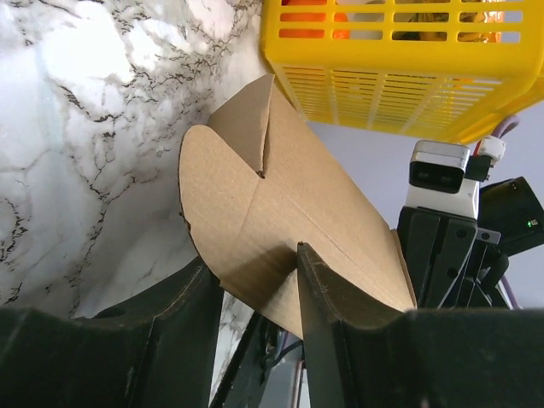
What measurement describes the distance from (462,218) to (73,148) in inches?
10.90

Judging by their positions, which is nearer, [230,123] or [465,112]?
[230,123]

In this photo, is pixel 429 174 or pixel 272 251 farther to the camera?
pixel 429 174

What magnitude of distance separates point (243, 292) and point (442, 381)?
0.100 meters

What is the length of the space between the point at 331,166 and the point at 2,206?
17.7 centimetres

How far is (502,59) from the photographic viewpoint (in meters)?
0.249

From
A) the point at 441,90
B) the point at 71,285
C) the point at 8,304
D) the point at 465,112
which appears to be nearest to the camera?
the point at 8,304

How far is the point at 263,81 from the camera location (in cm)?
18.9

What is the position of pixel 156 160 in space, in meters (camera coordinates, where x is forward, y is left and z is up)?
(0.168, 0.058, 0.022)

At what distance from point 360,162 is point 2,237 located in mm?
686

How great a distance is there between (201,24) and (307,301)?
0.587ft

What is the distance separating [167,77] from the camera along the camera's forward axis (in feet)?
0.559

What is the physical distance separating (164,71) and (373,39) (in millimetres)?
192

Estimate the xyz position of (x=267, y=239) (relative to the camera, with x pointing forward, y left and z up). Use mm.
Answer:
(138, 2, -15)

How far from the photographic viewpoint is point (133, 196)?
152mm

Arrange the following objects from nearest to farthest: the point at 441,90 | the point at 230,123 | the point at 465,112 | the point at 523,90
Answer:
the point at 230,123
the point at 523,90
the point at 441,90
the point at 465,112

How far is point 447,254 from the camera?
266mm

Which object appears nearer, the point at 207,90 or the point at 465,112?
the point at 207,90

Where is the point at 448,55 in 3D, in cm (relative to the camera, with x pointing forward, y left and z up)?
(26.3, -14.0, 11.8)

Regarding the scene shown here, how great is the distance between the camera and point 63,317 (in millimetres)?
119

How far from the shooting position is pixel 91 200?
12.7cm

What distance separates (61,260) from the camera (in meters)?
0.115

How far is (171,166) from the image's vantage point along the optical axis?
0.182 meters
